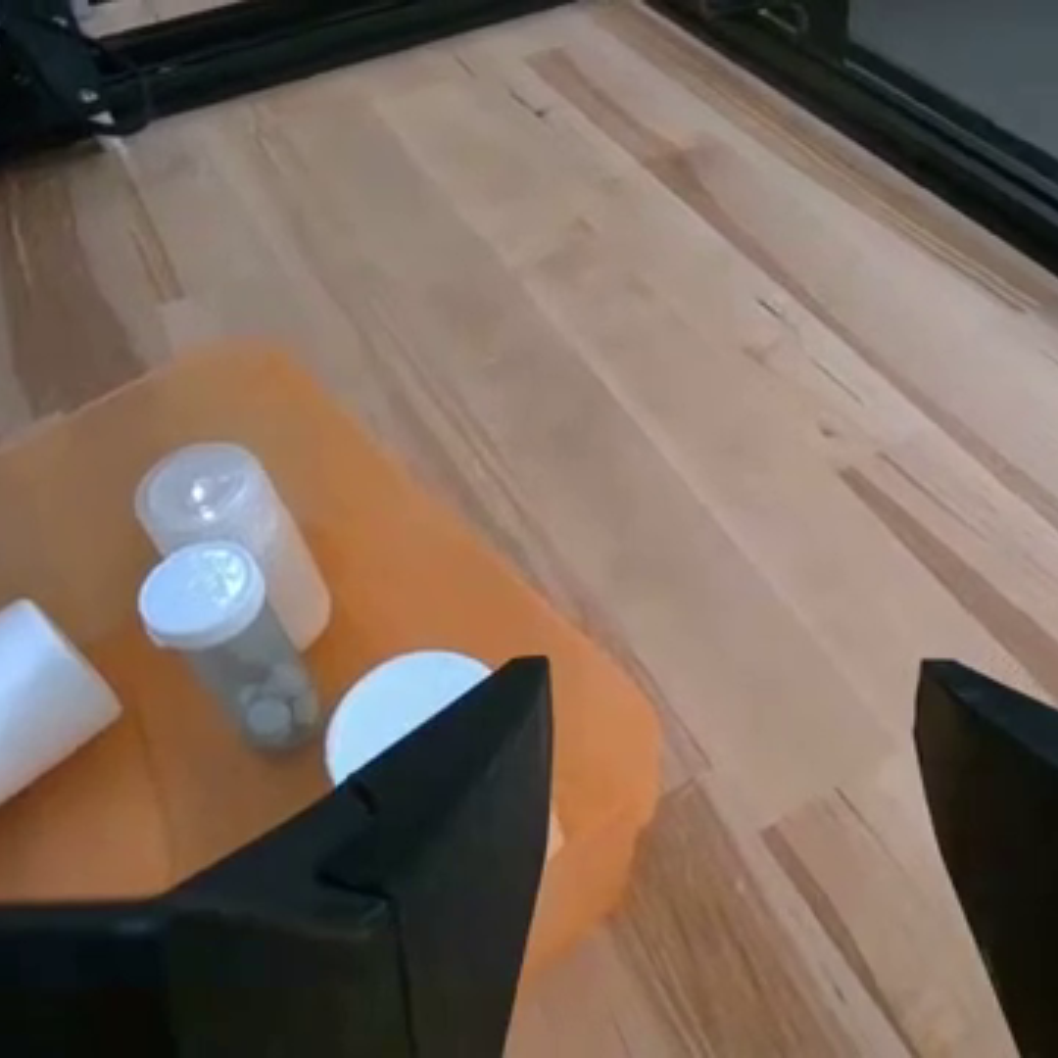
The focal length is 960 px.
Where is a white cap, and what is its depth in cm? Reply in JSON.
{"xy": [207, 589], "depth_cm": 21.7}
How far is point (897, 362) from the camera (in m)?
0.35
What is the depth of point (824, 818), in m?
0.24
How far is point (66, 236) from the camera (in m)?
0.43
